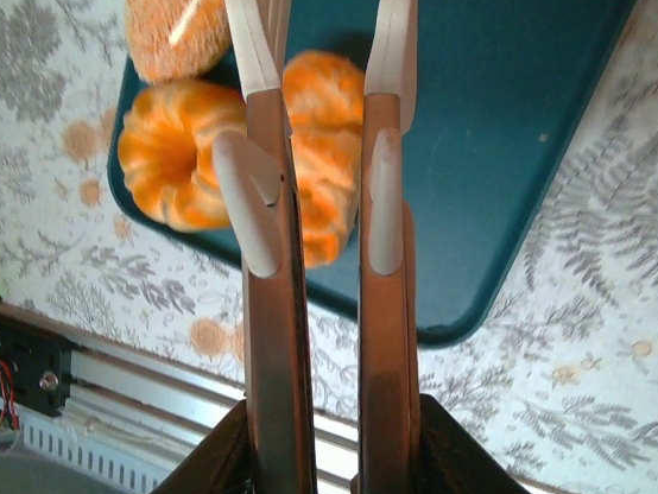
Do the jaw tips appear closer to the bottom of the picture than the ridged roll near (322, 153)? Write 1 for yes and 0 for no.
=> 1.
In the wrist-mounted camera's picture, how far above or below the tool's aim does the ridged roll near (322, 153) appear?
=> That's 1.7 cm up, gripper frame.
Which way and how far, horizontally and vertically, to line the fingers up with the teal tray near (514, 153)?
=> 9.7 cm right and 1.4 cm up, roughly.
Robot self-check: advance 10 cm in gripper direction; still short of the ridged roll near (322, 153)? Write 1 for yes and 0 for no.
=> 1
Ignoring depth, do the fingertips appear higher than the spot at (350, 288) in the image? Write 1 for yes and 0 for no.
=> 0.
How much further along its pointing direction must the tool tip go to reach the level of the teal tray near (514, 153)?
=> Looks like 17.3 cm.
